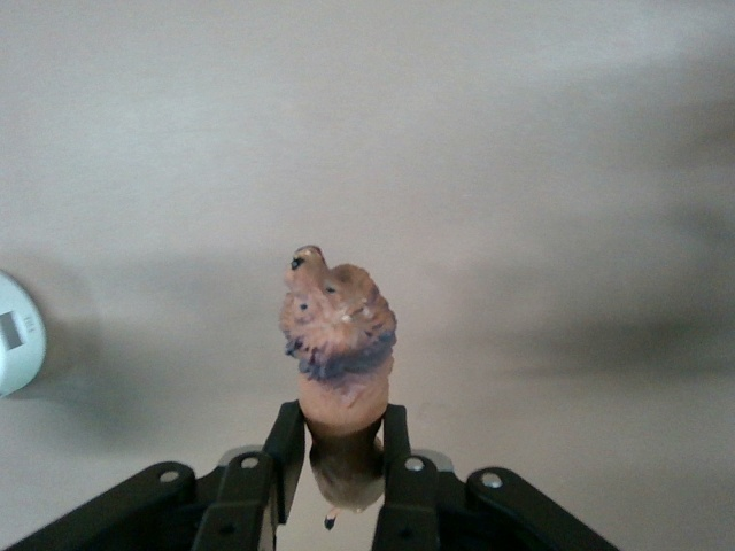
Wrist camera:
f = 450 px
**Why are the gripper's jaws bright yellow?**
The gripper's jaws are actually black, not yellow.

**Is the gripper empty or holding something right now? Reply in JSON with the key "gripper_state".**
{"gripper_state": "holding something"}

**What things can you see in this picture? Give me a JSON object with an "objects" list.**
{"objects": ["lion figurine", "black gripper jaws", "white rounded object with a small dark rectangle", "plain greyish surface"]}

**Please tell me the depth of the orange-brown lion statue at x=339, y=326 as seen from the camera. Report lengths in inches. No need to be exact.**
5 in

